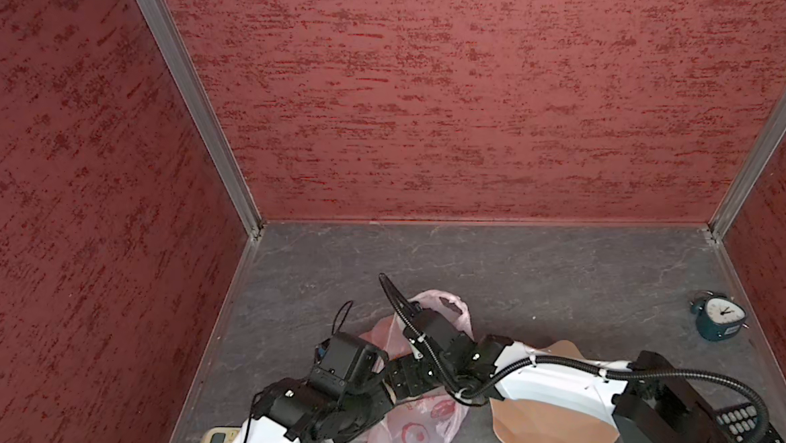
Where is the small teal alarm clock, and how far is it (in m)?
(719, 317), 1.018 m
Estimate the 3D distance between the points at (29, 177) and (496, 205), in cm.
88.3
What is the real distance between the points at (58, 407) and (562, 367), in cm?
68.8
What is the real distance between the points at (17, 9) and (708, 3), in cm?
102.9
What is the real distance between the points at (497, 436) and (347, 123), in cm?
70.7
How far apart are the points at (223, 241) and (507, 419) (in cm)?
77.2
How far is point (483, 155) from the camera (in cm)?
110.5
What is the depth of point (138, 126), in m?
0.83
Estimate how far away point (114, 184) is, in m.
0.78
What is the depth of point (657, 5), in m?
0.86
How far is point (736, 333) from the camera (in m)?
1.02
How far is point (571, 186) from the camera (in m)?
1.18
